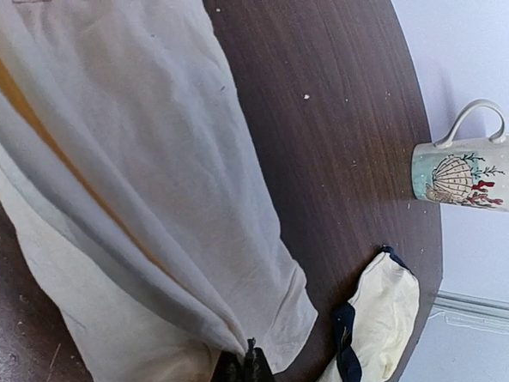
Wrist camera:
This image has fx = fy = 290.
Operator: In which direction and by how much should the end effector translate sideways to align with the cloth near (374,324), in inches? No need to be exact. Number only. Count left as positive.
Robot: -5
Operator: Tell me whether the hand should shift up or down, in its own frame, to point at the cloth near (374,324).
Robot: down
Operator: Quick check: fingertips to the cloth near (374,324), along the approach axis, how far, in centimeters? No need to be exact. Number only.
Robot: 11
